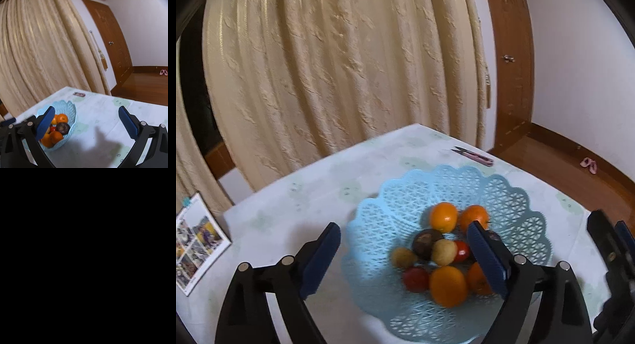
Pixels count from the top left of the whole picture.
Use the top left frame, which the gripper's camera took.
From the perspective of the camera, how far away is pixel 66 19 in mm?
694

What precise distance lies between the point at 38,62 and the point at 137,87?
5.453 ft

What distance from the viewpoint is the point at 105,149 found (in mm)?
116

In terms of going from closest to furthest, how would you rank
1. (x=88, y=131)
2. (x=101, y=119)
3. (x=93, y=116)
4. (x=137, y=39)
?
1. (x=88, y=131)
2. (x=101, y=119)
3. (x=93, y=116)
4. (x=137, y=39)

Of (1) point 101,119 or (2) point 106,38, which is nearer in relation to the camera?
(1) point 101,119

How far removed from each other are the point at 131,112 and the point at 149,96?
4.135 ft

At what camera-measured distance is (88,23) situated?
1019 millimetres

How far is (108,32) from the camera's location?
4.259ft

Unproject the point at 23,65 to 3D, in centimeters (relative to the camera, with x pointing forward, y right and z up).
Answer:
(58.5, -58.5, 17.5)

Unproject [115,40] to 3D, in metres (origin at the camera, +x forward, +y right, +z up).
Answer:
(1.432, 0.676, 0.937)

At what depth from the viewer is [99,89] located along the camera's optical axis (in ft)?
3.222

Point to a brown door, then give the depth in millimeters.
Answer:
(112, 45), 1370 millimeters

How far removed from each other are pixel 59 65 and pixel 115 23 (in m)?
1.810

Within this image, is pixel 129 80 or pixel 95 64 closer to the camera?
pixel 95 64

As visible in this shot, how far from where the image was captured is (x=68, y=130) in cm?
18.7

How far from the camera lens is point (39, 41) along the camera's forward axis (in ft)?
2.099

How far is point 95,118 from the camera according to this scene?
0.214 metres

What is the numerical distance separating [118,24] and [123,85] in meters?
1.606
